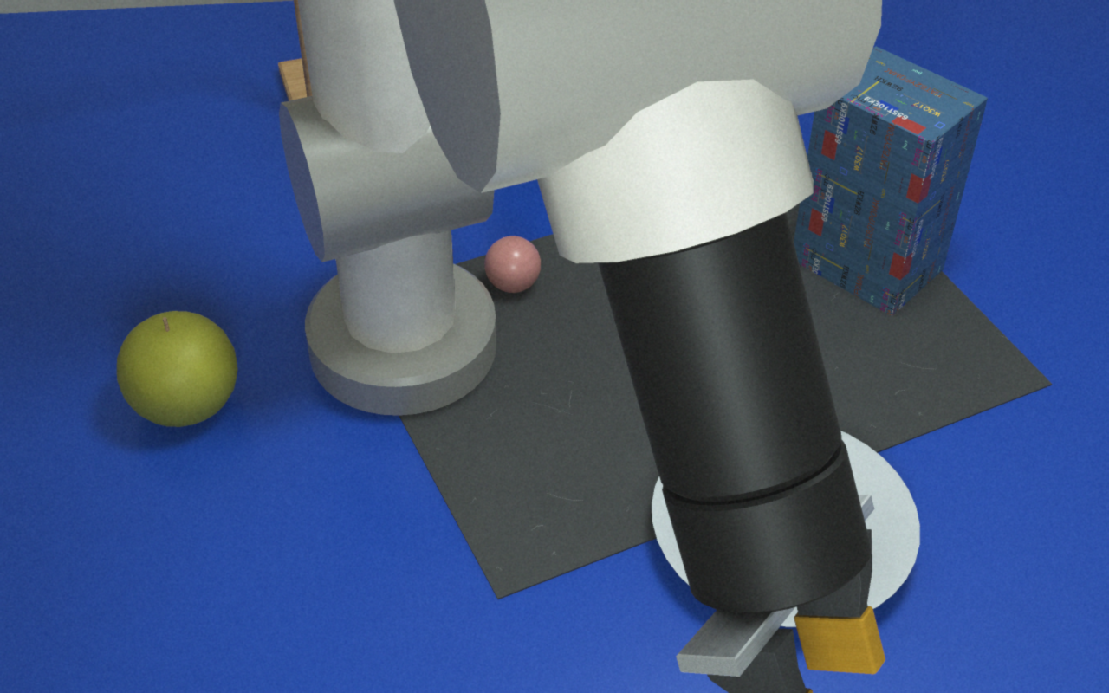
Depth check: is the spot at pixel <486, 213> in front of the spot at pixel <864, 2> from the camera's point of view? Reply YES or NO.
NO
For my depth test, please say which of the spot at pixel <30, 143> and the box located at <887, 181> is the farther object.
spot at pixel <30, 143>
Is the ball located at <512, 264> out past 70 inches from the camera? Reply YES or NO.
NO
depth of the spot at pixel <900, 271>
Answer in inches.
39.4
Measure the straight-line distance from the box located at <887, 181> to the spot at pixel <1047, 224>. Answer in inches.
8.1
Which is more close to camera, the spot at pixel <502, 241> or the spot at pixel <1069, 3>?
spot at pixel <502, 241>
